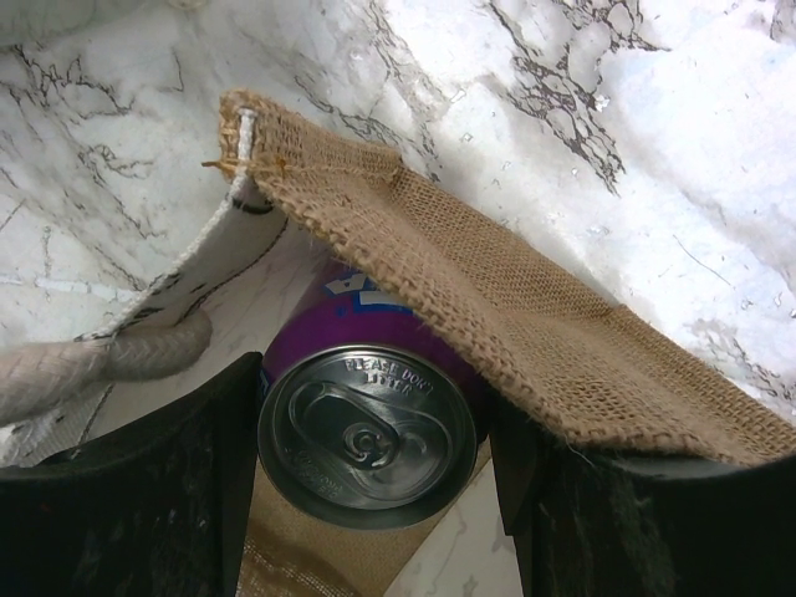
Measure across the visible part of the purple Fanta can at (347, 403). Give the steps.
Physical span ≈ 5.8 cm
Endpoints: (271, 344), (460, 490)
Span in pixels = √((460 - 271)² + (490 - 344)²) = 239 px
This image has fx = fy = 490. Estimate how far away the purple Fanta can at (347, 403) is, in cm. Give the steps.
Distance from the camera = focal length × physical span / span in pixels = 490 × 5.8 / 239 = 11.9 cm
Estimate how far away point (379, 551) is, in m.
0.252
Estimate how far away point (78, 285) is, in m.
0.239
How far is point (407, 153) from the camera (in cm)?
21.2
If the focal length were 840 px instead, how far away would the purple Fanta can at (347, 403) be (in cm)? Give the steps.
Distance from the camera = focal length × physical span / span in pixels = 840 × 5.8 / 239 = 20.4 cm
